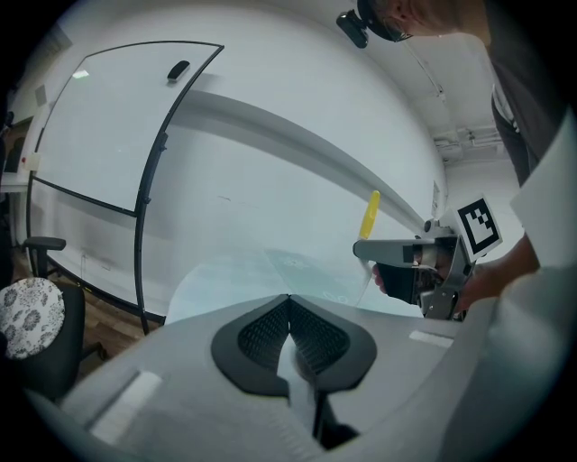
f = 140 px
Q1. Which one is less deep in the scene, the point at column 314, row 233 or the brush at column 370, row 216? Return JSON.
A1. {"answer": "brush at column 370, row 216"}

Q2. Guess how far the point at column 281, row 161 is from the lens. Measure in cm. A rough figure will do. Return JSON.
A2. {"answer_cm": 89}

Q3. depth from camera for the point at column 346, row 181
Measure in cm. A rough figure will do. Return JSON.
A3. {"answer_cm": 110}

